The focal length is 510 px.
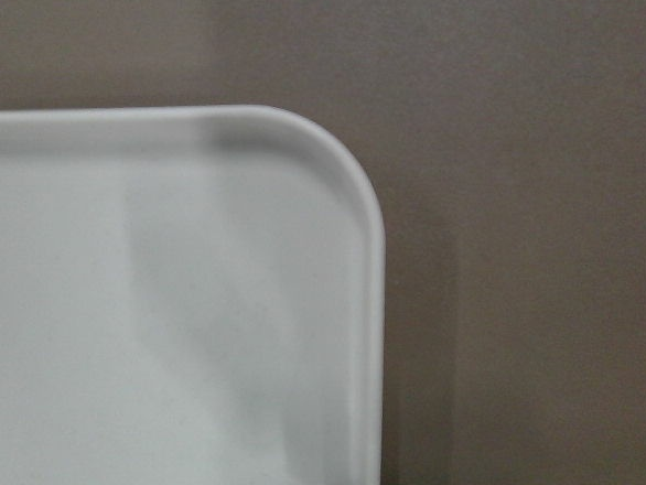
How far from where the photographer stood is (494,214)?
0.134 m

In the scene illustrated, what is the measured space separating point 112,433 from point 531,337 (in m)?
0.124

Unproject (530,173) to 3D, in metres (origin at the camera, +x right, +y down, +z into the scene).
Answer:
(0.053, -0.018, 0.131)

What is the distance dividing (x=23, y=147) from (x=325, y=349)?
0.346ft

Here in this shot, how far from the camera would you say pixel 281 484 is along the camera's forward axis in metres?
0.151

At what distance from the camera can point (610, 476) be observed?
0.452 feet

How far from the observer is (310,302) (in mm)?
146

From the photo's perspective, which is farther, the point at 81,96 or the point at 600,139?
the point at 81,96

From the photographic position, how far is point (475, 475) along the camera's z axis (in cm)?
14.4

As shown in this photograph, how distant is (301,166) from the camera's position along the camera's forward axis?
143 millimetres

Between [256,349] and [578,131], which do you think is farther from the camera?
[256,349]

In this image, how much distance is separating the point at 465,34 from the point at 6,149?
0.434 feet

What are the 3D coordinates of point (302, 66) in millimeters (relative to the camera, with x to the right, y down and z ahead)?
(-5, -47, 137)

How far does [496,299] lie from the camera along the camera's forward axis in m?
0.137

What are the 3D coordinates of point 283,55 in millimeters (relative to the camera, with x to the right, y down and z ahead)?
(-11, -50, 138)

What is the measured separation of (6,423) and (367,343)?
113 millimetres

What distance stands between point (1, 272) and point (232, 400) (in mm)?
79

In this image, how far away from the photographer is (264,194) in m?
0.145

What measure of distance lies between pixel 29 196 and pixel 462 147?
0.408ft

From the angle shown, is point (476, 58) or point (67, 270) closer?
point (476, 58)

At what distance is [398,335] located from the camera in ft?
0.469
